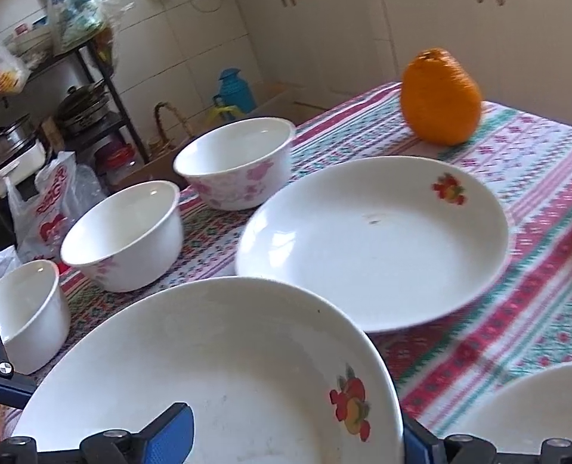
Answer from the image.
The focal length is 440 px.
Input: Can you see whether the spot at pixel 358,190 or the spot at pixel 180,65 is farther from the camera? Reply in plain English.
Output: the spot at pixel 180,65
Input: Does the spot at pixel 549,357 sit beyond the 30 centimeters mark from the camera? (Y/N)
Output: N
Input: Tell me the distance from the viewpoint to the spot at pixel 519,35. Reply in plain English.
Output: Looks like 90.2 centimeters.
Input: Measured from the camera, is the spot at pixel 288,435 farther than the spot at pixel 240,210? (Y/N)
Output: N
